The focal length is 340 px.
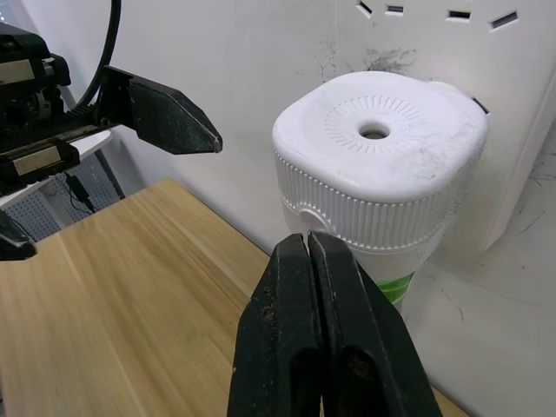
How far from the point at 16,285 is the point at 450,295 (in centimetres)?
54.1

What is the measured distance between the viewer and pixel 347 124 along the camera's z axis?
0.10 m

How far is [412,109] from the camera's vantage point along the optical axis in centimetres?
10.1

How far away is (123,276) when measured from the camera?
0.46 m

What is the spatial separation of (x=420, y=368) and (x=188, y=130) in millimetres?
117

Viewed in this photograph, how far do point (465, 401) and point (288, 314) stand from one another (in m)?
0.28

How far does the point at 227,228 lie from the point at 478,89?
416 millimetres

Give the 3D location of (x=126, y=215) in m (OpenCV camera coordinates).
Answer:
(-0.256, 0.006, 0.562)

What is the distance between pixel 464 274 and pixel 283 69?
16.9cm

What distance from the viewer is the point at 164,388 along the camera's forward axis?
33.1 cm

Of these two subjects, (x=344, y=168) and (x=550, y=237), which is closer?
(x=344, y=168)

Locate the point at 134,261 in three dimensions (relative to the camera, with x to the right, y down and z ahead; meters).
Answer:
(-0.205, 0.072, 0.475)

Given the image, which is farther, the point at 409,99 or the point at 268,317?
the point at 409,99

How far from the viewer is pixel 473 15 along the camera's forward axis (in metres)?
0.10

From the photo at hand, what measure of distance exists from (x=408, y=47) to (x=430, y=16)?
12 mm

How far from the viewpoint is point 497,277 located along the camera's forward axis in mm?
173

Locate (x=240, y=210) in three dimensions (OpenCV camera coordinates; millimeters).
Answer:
(-51, 0, 441)

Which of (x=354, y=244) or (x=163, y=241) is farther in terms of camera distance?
(x=163, y=241)

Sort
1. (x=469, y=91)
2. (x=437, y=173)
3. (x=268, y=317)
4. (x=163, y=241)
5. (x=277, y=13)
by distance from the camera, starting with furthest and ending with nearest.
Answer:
1. (x=163, y=241)
2. (x=277, y=13)
3. (x=469, y=91)
4. (x=437, y=173)
5. (x=268, y=317)

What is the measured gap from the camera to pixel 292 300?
0.212 feet

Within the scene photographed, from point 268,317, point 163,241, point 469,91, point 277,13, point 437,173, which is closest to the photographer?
point 268,317

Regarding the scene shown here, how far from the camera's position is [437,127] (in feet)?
0.31

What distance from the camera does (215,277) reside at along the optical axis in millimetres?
430
